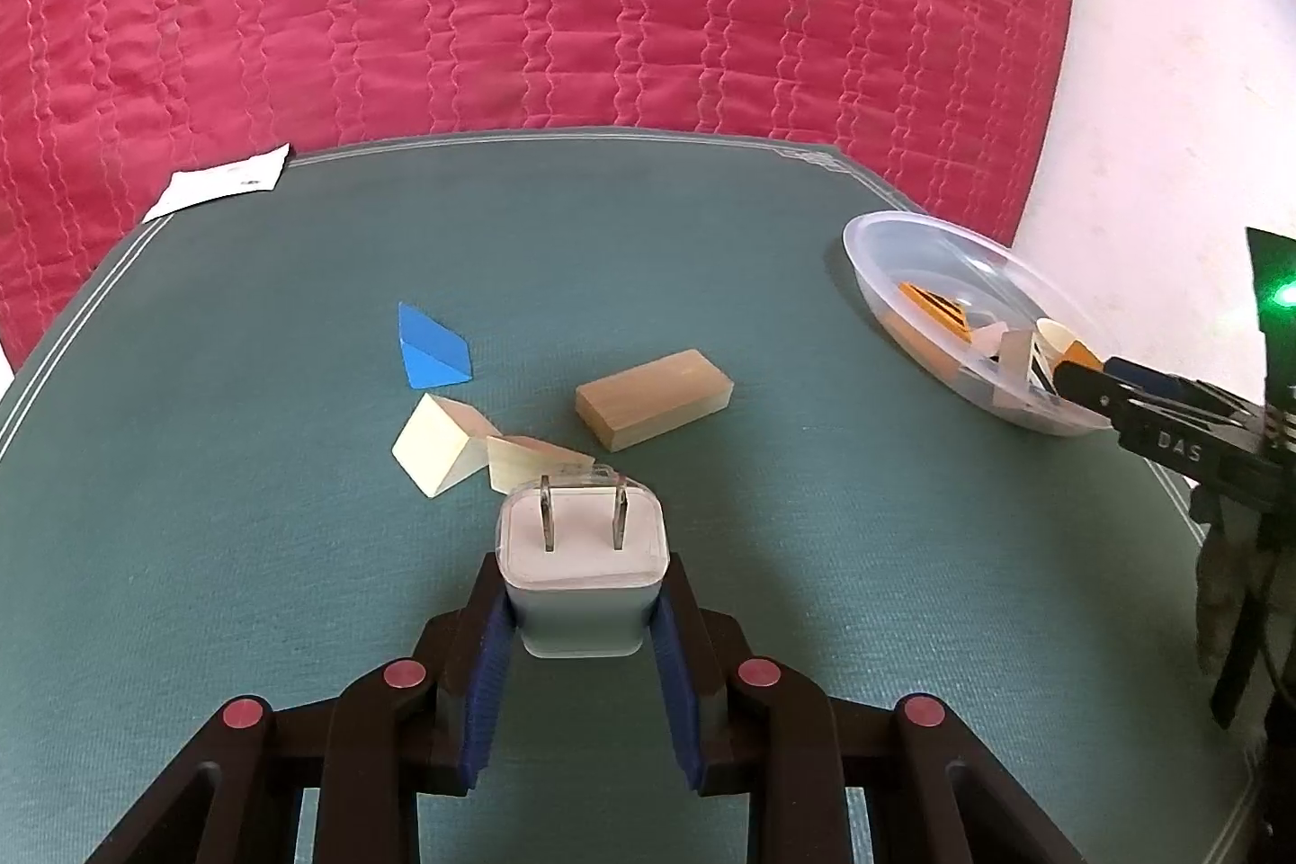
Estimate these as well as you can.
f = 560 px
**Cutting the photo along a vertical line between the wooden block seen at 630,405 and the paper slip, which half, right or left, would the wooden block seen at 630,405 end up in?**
right

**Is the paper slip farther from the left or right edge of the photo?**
right

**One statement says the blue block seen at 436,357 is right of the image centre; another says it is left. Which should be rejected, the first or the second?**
the first

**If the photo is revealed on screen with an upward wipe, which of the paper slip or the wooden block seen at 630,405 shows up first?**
the wooden block

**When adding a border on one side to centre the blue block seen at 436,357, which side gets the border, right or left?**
left

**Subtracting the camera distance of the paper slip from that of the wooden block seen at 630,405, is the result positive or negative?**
negative

